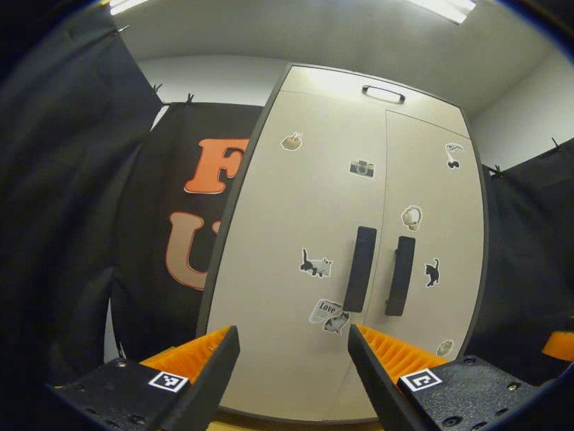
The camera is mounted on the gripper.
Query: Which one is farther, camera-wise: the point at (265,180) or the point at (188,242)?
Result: That's the point at (188,242).
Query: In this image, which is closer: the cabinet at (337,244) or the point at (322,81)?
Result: It looks like the cabinet at (337,244) is nearer.
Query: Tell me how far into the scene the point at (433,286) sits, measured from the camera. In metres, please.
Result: It's roughly 0.319 m from the lens.
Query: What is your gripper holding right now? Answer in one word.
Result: Nothing
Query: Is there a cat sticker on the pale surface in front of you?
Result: Yes, there is.
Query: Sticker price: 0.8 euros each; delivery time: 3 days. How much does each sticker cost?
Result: Each sticker costs 0.8 euros.
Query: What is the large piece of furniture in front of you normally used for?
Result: It is normally used for storing things behind closed doors.
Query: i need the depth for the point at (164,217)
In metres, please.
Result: 0.830 m, roughly.
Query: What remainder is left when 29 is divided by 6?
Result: The remainder is 5.
